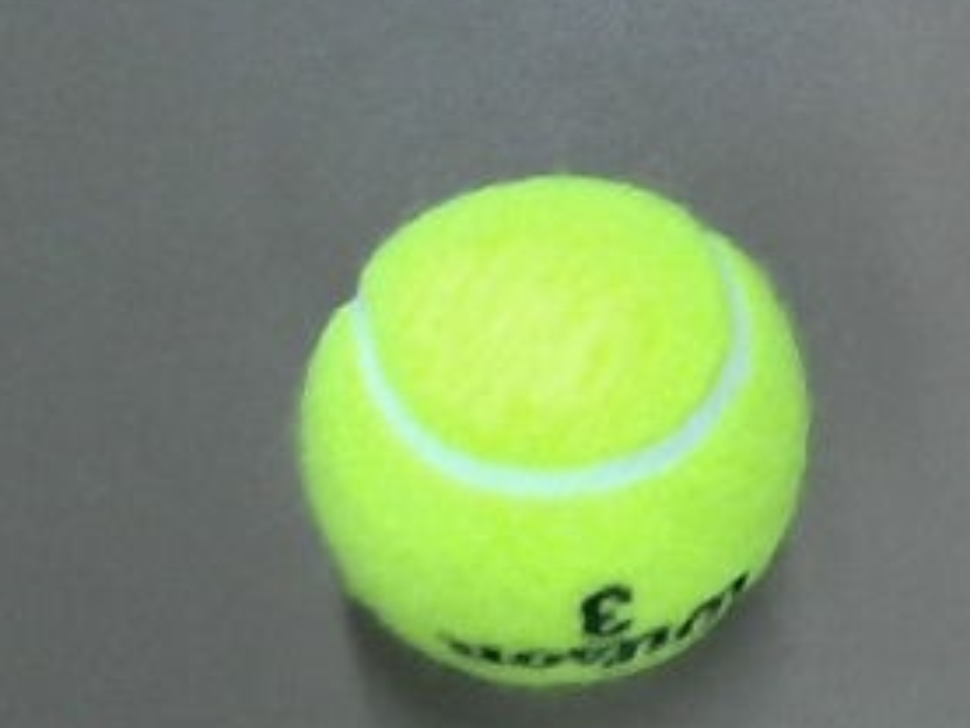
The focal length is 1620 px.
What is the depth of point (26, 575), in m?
0.250
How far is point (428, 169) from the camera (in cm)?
25.6
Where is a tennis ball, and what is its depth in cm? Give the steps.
Pixel: (551, 400)
Endpoints: (414, 642), (696, 220)
Size in the image = √((696 - 414)² + (642 - 220)²) = 508 px
True size ≈ 6.5 cm
Distance from the camera = focal length × true size / size in the image = 1620 × 6.5 / 508 = 20.7 cm
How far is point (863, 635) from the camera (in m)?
0.255
